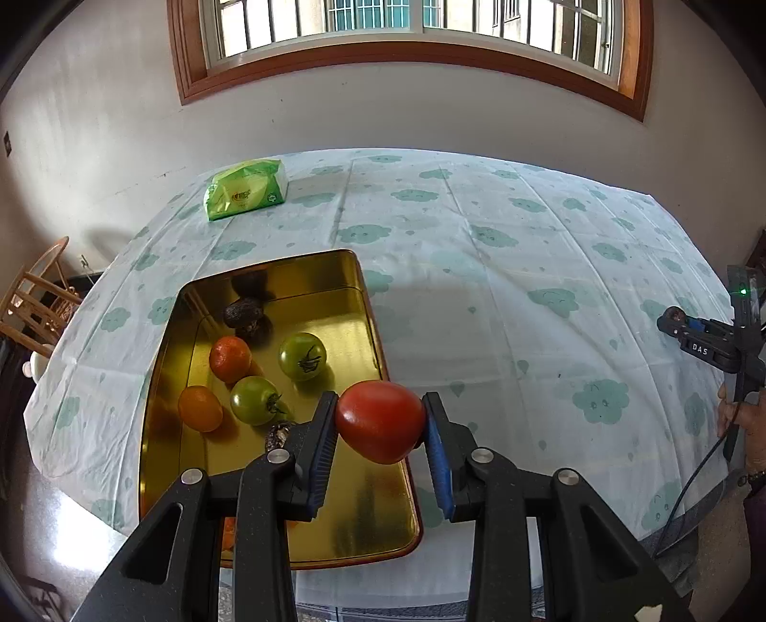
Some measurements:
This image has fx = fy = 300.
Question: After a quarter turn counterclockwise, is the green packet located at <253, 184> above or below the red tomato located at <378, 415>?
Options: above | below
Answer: below

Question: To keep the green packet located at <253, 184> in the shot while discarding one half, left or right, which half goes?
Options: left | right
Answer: right

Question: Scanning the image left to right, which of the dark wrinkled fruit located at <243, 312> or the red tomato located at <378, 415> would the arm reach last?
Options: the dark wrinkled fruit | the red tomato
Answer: the red tomato

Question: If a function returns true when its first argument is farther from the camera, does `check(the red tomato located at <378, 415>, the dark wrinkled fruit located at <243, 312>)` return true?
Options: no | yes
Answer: no

